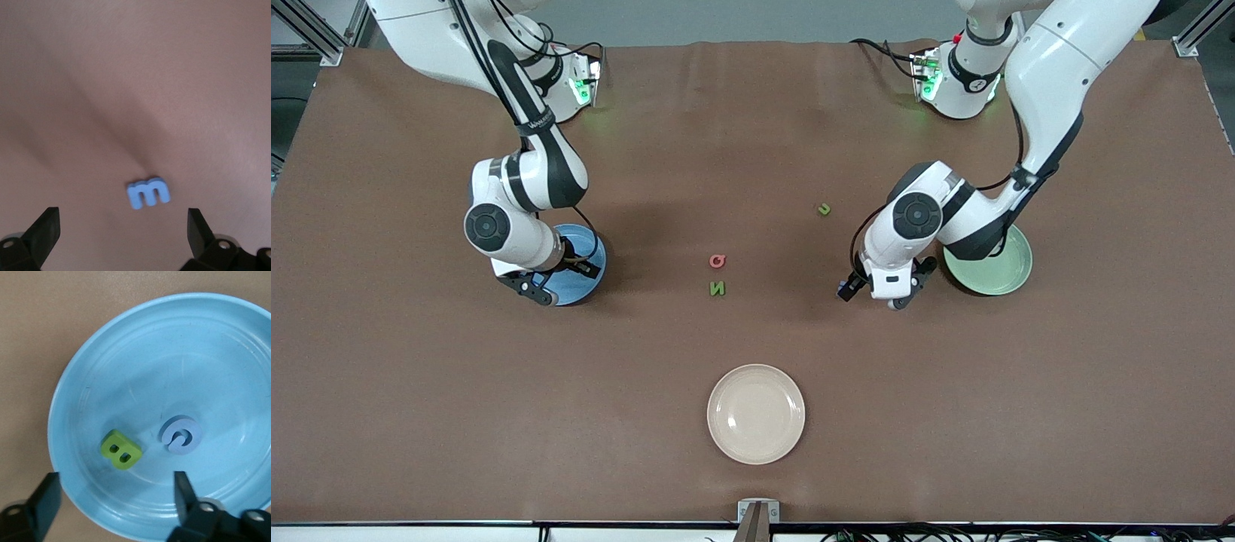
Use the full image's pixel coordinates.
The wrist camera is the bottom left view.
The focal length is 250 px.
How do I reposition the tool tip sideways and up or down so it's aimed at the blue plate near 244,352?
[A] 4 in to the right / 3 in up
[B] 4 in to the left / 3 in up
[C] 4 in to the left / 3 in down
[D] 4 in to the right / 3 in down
A
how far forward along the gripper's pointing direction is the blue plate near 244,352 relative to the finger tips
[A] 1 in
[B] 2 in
A
